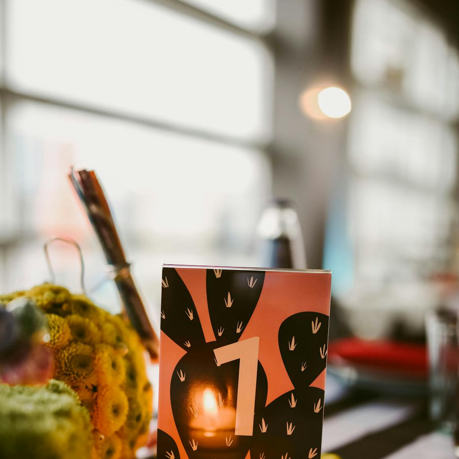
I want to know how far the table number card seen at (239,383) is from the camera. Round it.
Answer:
roughly 51cm
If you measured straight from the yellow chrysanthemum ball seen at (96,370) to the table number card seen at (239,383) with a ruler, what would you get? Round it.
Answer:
roughly 10cm
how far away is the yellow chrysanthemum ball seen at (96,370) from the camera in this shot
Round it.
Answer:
roughly 55cm
